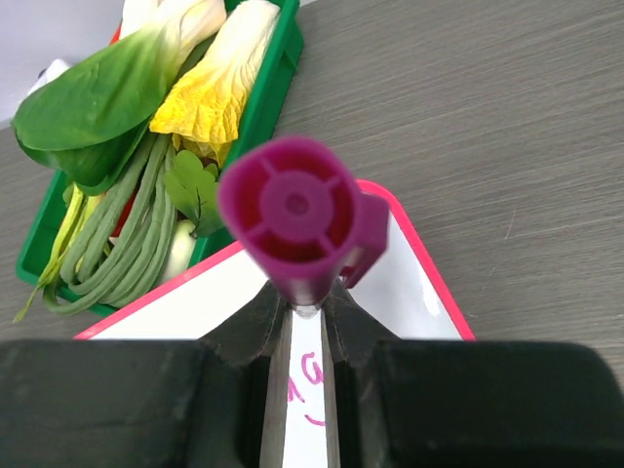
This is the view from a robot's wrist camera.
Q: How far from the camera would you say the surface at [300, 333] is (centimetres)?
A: around 20.8 centimetres
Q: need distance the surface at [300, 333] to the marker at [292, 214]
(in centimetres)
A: around 15.7 centimetres
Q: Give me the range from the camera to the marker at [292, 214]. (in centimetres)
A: around 6.1 centimetres
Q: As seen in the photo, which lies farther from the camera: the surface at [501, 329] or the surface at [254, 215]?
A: the surface at [501, 329]
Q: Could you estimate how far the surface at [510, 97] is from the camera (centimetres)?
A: around 33.6 centimetres
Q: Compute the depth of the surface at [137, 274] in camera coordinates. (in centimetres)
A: around 33.1 centimetres
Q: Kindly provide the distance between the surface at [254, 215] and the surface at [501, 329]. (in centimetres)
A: around 28.7 centimetres
